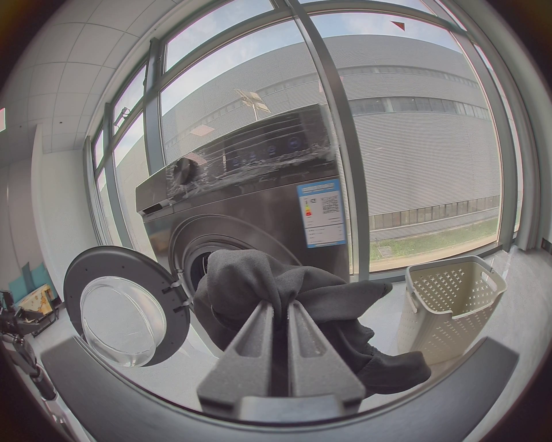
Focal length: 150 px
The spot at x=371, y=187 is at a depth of 0.71 m.
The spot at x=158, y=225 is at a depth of 0.37 m.
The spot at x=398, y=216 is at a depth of 0.71 m.
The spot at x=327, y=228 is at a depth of 0.24 m.
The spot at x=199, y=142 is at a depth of 1.02 m.
